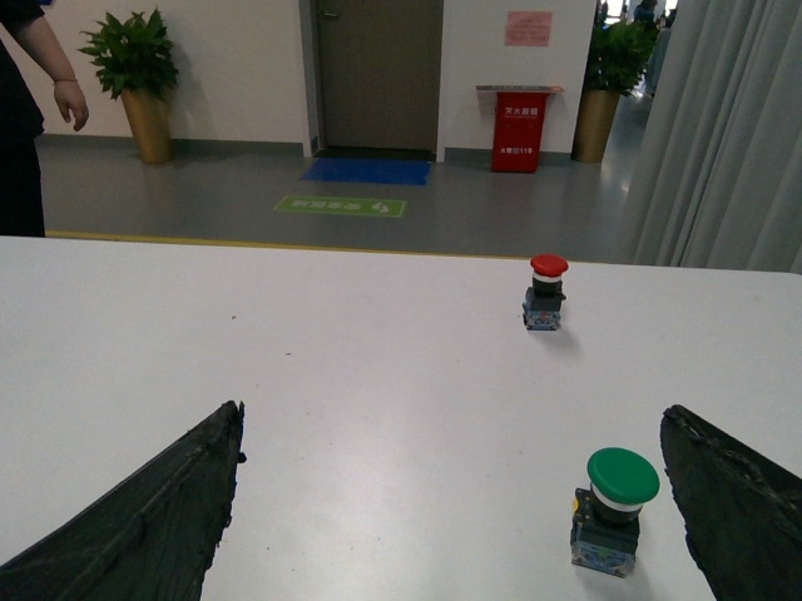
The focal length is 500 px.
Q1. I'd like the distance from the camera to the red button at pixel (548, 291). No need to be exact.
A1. 50 cm.

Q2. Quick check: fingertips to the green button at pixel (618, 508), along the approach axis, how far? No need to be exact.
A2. 9 cm.

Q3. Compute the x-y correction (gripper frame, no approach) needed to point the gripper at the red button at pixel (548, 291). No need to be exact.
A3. Right: 14 cm, then down: 17 cm.

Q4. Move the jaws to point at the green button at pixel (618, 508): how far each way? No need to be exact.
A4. Right: 10 cm, then down: 14 cm.

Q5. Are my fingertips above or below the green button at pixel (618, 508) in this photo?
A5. Above.

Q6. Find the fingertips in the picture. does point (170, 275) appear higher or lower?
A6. Higher.

